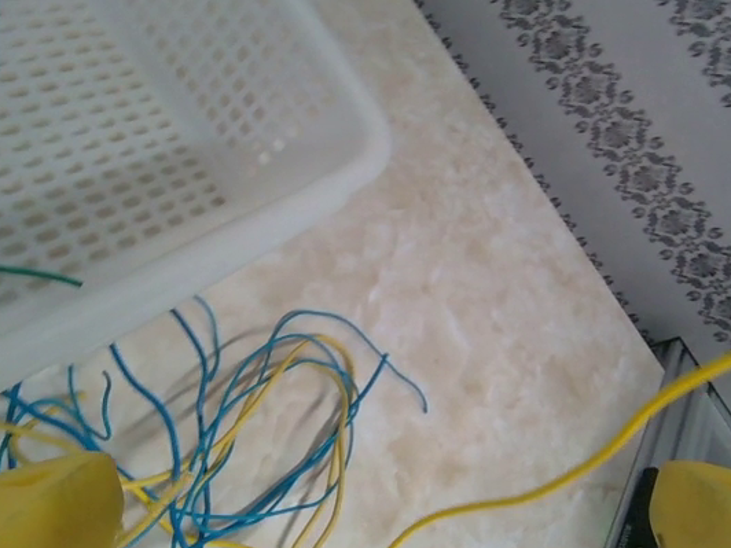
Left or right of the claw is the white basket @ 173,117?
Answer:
left
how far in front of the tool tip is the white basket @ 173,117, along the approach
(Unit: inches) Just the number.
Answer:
11
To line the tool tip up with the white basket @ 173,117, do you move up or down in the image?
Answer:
up
